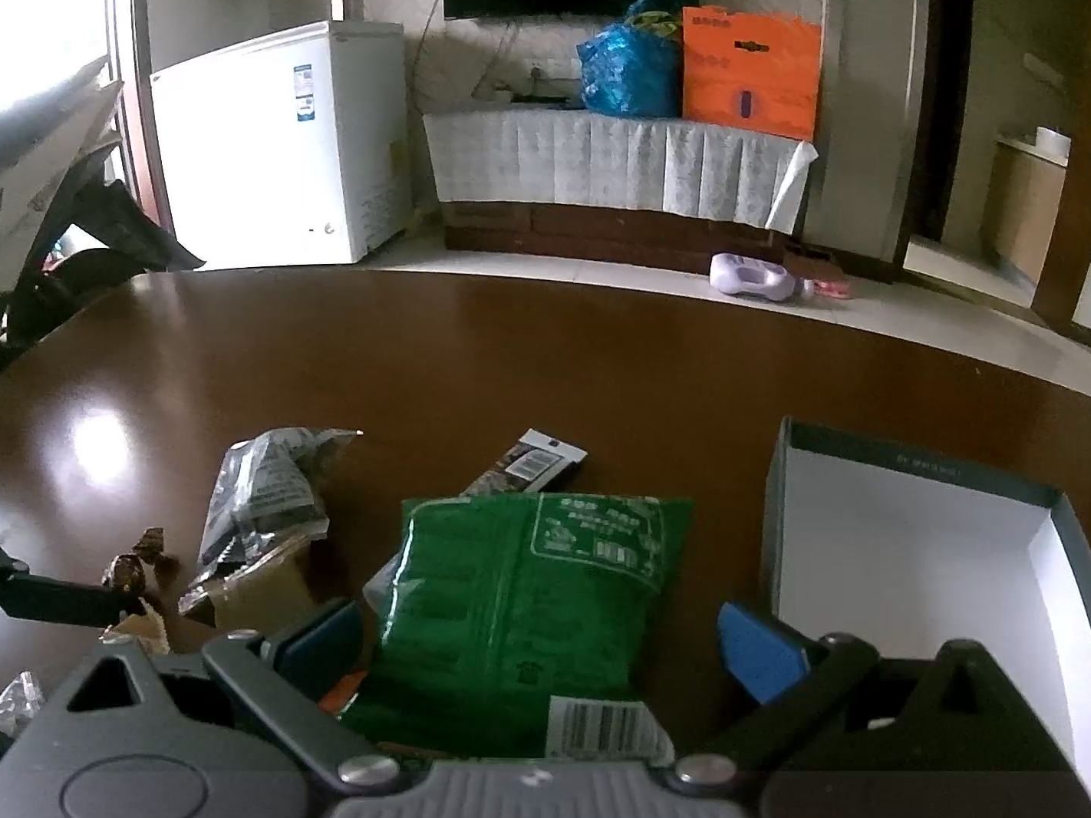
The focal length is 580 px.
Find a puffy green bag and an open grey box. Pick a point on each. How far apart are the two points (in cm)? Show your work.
Puffy green bag: at (524, 608), depth ≈ 13.8 cm
Open grey box: at (908, 537), depth ≈ 22.1 cm
Offset across the image ≈ 17.6 cm
Depth offset = 22.1 - 13.8 = 8.3 cm
Straight-line distance = sqrt(offset across the image^2 + depth offset^2) = sqrt(17.6^2 + 8.3^2) = 19.5 cm
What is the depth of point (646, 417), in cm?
32.7
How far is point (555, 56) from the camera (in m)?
1.825
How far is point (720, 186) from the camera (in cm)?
160.6
